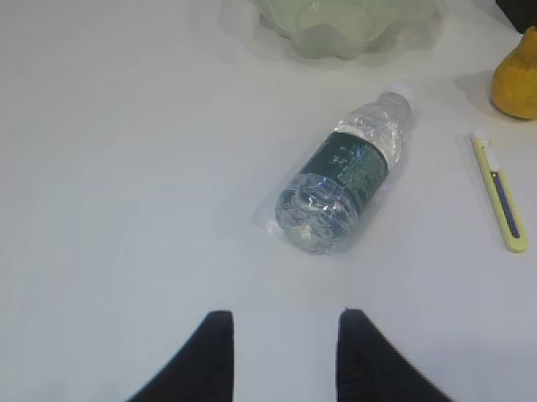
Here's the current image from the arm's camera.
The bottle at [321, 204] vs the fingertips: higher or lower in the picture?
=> Higher
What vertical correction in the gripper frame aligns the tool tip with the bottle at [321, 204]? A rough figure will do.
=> Down 5cm
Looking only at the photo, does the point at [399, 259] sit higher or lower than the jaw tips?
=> Higher
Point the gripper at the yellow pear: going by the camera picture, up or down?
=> Up
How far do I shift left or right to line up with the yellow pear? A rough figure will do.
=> Right 22cm
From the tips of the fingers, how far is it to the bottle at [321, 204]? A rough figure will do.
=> ~24cm
